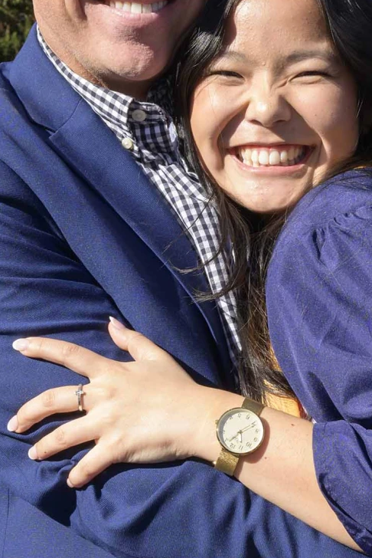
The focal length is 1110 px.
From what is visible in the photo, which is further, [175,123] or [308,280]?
[175,123]

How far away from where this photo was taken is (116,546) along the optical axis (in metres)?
1.43

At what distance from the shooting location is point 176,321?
1.61m

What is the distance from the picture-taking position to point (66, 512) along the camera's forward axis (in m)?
1.48

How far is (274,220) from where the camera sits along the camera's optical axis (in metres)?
1.81

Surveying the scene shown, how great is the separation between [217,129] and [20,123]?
0.33 metres

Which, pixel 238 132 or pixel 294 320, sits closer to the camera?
pixel 294 320

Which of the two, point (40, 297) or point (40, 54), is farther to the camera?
point (40, 54)

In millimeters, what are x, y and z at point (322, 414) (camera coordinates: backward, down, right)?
(-1520, 187, 189)

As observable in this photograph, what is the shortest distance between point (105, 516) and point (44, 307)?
0.30 meters

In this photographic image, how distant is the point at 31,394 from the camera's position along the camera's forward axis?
150 centimetres

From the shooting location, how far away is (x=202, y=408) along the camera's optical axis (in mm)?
1475

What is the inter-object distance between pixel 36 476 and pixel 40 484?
0.01 meters

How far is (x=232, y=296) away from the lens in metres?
1.75

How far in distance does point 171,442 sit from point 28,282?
0.30 metres

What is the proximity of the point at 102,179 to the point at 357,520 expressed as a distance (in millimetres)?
640

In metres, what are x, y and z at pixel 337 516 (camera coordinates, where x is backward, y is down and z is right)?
(-1.43, 0.31, 0.20)

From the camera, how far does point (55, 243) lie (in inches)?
63.2

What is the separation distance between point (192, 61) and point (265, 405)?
1.98ft

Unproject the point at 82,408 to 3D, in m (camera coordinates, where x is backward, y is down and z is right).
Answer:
(-1.47, 0.17, -0.14)

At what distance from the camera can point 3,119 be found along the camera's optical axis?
1.67 m
